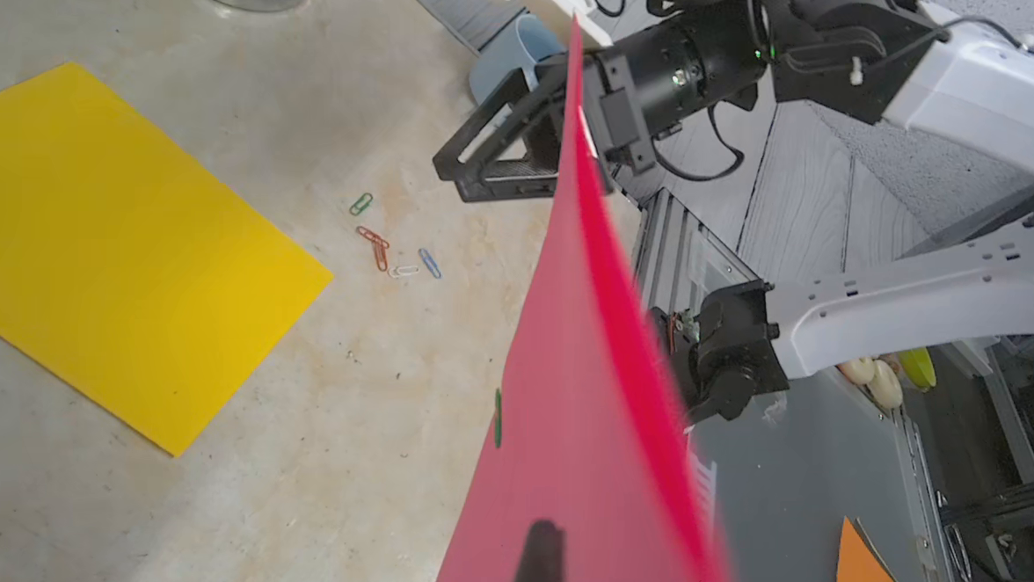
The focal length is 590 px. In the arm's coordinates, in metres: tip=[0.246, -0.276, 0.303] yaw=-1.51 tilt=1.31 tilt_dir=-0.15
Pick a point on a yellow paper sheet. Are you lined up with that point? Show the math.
Yellow paper sheet: pixel (39, 203)
Where the gripper would land if lowered straight down: below the picture
Error right in the picture ≈ -0.149 m
Error up in the picture ≈ 0.201 m
Picture right, in the arm's axes = (cos(yaw), sin(yaw)) = (cos(-1.51), sin(-1.51)) = (0.061, -0.998)
Picture up, in the arm's axes = (-sin(yaw), cos(yaw)) = (0.998, 0.061)
Move = error right * picture right + error up * picture up = -0.149 * (0.061, -0.998) + 0.201 * (0.998, 0.061) = (0.192, 0.161) m
Goal = tip + move = (0.246, -0.276) + (0.192, 0.161) = (0.438, -0.115) m
Length of the move = sqrt(0.192^2 + 0.161^2) = 0.251 m
Lined up (within 0.02 m)? 0.251 >= 0.02, so no
